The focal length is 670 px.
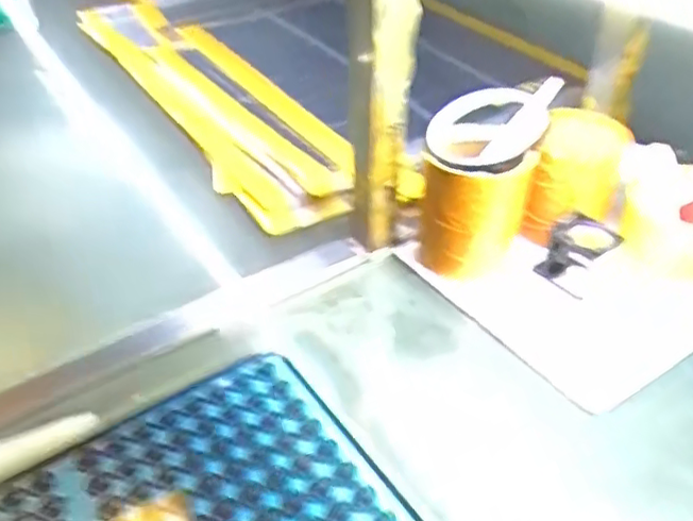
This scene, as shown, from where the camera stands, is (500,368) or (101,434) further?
(500,368)

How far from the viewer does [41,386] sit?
0.478 metres

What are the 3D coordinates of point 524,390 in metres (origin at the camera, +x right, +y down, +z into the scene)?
(0.126, 0.092, 0.480)

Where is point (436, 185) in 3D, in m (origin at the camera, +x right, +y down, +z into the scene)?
(0.068, -0.057, 0.517)

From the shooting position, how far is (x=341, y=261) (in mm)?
573

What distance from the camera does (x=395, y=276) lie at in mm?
565

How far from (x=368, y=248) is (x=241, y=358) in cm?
15.4

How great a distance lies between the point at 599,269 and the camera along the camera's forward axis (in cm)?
55.7

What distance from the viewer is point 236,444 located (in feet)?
1.418

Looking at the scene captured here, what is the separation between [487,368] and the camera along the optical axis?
497 mm

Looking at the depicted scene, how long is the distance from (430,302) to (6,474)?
32.8 centimetres

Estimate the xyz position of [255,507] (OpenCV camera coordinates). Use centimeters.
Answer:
(-5.4, 14.8, 39.6)

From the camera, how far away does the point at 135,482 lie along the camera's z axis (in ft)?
1.356

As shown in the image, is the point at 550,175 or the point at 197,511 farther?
the point at 550,175

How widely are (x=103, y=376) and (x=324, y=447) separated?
17.6cm

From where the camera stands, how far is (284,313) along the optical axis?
1.753 feet

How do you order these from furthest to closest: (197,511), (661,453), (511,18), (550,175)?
(511,18) > (550,175) > (661,453) > (197,511)

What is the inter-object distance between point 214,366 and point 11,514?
16.2 centimetres

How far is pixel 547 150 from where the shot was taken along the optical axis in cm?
51.3

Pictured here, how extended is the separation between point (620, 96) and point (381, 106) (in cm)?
30.1

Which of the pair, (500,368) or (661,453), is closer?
(661,453)

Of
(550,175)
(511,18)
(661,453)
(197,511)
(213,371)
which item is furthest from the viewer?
(511,18)

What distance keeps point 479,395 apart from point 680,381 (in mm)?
135
